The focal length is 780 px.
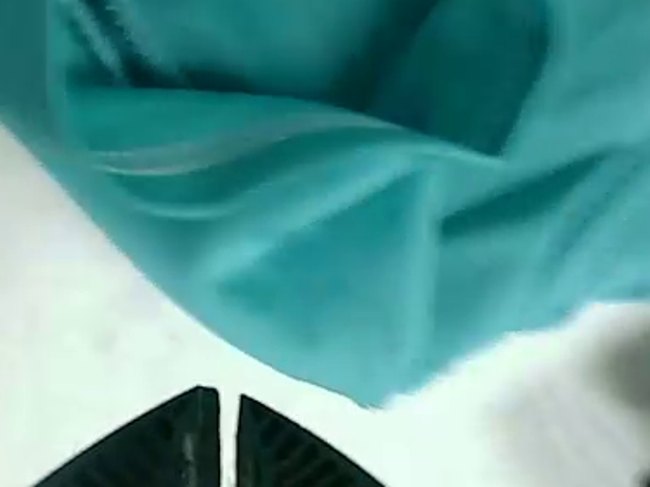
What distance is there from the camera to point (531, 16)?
16.6 centimetres

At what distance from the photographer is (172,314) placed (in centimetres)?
18.2

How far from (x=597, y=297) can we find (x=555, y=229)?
0.075 feet

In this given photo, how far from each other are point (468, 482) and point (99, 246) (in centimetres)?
11.1

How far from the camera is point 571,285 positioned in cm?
18.4

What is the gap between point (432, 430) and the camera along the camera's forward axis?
0.645 feet

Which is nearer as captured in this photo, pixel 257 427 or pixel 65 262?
pixel 257 427

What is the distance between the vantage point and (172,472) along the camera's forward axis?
4.27 inches

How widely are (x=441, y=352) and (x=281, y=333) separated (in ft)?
0.135

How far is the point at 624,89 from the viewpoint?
0.562ft

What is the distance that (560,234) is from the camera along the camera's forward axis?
7.00 inches

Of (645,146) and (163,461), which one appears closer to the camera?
(163,461)

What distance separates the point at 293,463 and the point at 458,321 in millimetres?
80

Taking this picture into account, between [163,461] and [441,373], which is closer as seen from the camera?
[163,461]

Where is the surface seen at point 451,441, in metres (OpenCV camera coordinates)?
(0.032, 0.050, 0.198)

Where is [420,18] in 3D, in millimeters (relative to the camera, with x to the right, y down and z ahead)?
(19, -46, 168)

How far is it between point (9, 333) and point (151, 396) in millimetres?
37

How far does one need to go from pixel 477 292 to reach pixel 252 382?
5.8 centimetres

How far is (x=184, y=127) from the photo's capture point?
0.517 feet

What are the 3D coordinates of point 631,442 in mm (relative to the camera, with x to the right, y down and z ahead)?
(77, 51, 202)

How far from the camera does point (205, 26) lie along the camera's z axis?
0.537ft
